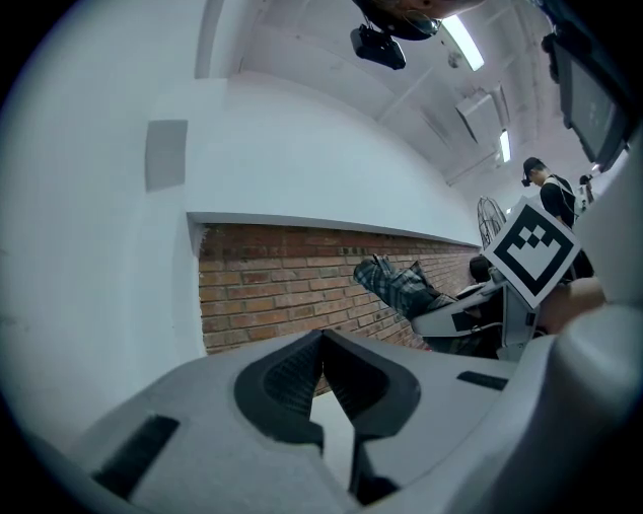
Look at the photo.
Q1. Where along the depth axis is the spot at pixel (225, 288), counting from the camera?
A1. 55.4 centimeters

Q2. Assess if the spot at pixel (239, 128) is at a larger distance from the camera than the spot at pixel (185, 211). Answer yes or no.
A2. yes

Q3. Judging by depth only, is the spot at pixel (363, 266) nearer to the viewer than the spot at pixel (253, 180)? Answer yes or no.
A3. yes

